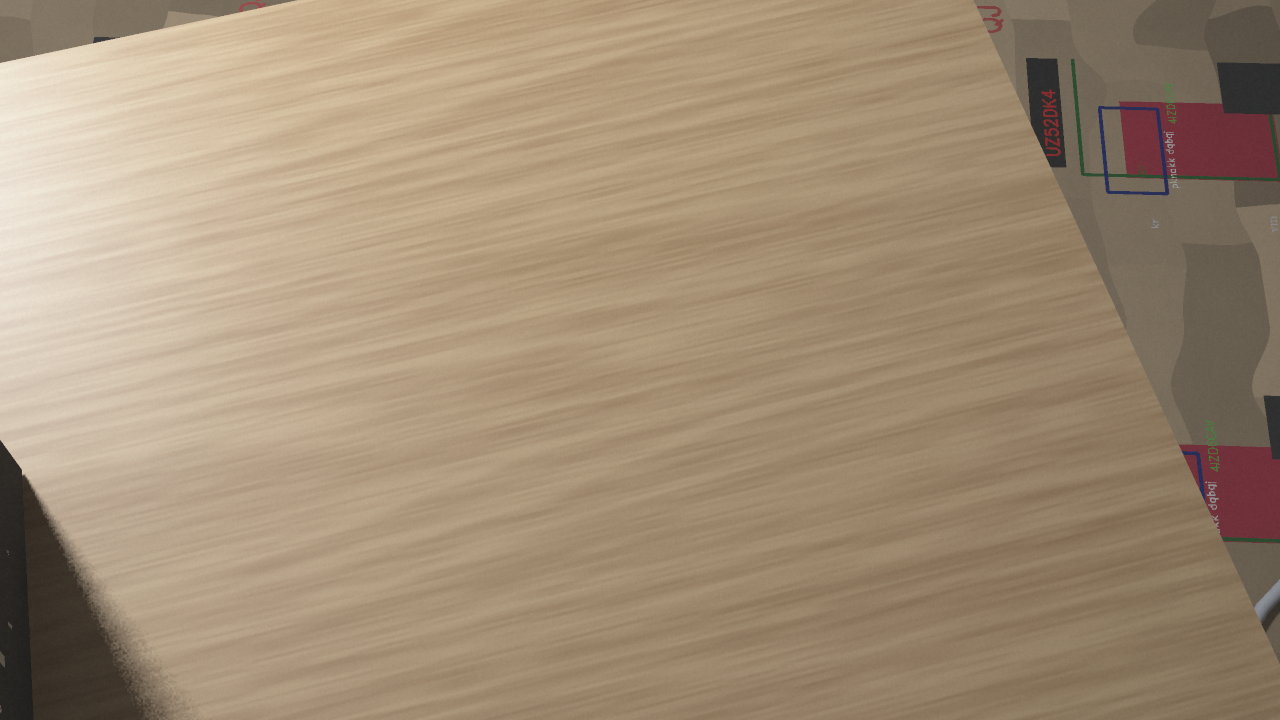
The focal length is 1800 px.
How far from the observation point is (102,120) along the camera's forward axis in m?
0.435

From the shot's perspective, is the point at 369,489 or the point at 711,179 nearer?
the point at 369,489

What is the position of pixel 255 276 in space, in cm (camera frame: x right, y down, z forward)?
(-8.8, -1.9, 41.1)

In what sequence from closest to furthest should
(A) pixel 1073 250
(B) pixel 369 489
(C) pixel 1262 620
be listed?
(B) pixel 369 489, (A) pixel 1073 250, (C) pixel 1262 620

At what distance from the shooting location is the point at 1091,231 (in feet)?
3.213

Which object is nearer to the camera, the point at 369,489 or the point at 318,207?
the point at 369,489

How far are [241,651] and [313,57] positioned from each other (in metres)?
0.154

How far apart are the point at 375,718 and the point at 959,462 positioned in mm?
133

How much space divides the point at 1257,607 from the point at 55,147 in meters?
0.637

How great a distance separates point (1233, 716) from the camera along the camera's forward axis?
355mm

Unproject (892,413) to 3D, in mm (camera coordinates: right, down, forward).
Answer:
(55, 12, 390)

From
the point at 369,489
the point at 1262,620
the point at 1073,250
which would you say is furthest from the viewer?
the point at 1262,620

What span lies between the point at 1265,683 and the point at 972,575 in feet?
0.199

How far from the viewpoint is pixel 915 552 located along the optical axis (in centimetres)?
37.4

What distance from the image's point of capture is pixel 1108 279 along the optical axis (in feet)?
3.162

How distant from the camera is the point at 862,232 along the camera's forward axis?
0.413 meters

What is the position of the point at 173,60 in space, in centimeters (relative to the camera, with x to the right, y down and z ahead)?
(-11.5, -7.4, 44.4)

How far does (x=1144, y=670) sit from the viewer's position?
0.360 metres

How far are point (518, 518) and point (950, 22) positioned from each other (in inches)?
6.61

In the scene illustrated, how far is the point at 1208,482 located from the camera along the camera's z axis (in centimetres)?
90.3

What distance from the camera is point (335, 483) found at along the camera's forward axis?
0.385 meters

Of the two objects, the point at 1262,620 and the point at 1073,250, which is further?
the point at 1262,620
